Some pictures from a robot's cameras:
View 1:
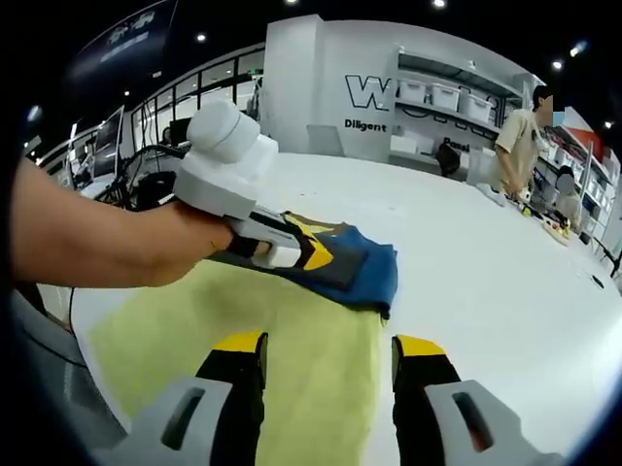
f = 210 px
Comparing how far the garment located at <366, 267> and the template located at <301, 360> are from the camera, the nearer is the template.
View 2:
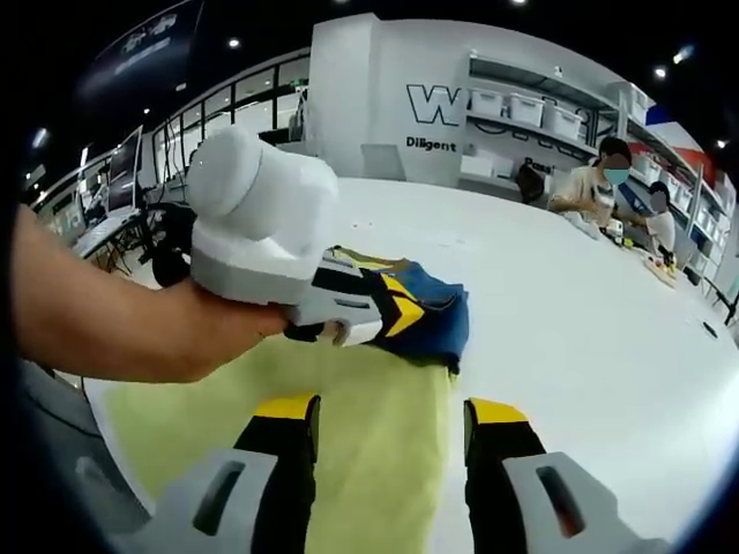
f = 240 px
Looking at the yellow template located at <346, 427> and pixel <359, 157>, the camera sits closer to the yellow template located at <346, 427>.
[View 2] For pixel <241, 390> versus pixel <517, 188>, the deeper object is pixel <517, 188>.
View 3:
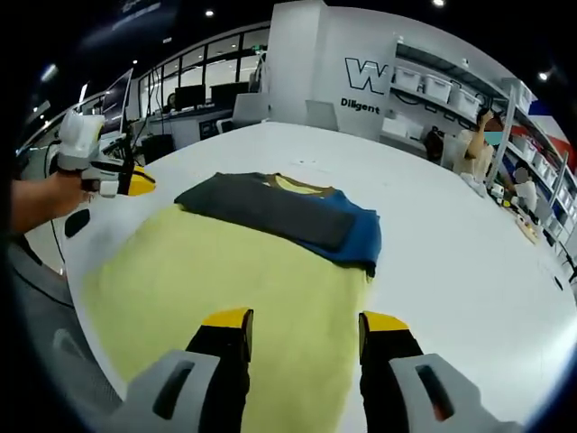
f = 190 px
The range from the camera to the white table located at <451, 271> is 23.1 cm.
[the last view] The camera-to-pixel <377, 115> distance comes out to 204.9 cm.
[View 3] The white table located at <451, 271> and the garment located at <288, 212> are 28.6 cm apart.
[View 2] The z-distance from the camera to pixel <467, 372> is 22.0 cm.
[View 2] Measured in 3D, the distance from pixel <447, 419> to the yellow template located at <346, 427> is 8.3 cm.
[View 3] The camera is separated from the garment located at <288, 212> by 29.6 cm.
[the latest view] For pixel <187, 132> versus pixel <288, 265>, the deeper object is pixel <187, 132>.
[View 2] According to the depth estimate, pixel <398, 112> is 208.1 cm from the camera.
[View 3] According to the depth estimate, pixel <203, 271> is 20.2 cm from the camera.
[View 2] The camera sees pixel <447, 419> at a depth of 17.9 cm.
